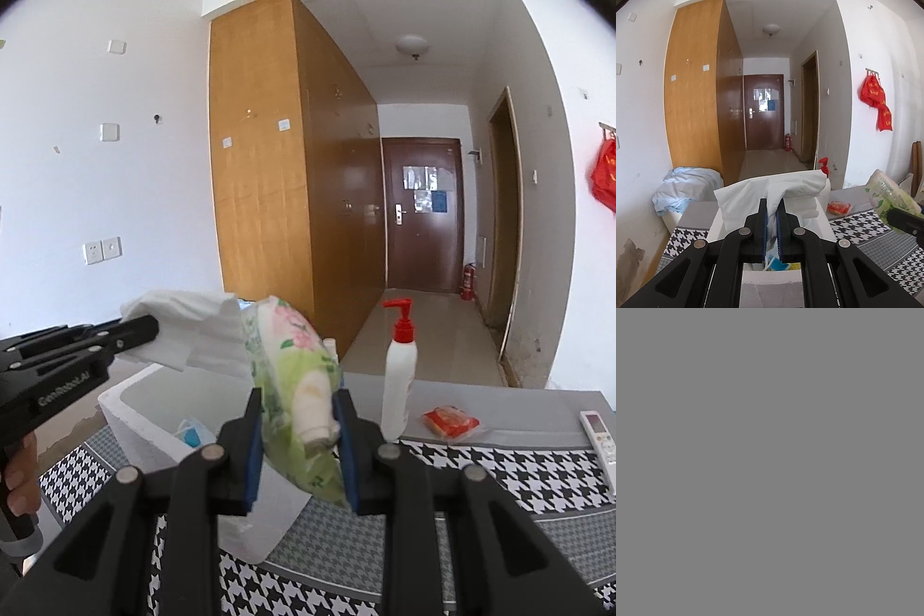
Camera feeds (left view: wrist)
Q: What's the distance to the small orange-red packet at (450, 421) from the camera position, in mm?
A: 362
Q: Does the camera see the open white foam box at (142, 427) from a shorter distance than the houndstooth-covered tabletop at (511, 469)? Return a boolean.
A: true
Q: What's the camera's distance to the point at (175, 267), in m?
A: 1.352
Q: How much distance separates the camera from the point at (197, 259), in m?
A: 1.500
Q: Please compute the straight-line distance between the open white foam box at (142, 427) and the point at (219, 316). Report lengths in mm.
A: 114
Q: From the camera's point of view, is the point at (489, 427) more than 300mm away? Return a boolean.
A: true
